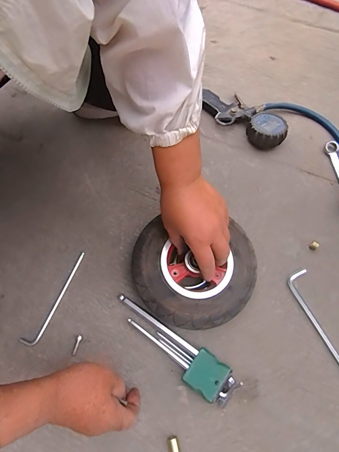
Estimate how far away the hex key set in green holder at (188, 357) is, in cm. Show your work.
Edge pixels: (118, 299), (232, 392)
Real span ≈ 21.1 cm
Apparent span = √((232 - 118)² + (392 - 299)²) = 147 px
Focal length ≈ 300 px
Distance = focal length × real span / apparent span = 300 × 21.1 / 147 = 43.1 cm
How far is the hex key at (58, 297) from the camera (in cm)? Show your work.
Edge pixels: (84, 255), (22, 343)
Real span ≈ 16.9 cm
Apparent span = √((84 - 22)² + (343 - 255)²) = 108 px
Distance = focal length × real span / apparent span = 300 × 16.9 / 108 = 46.9 cm
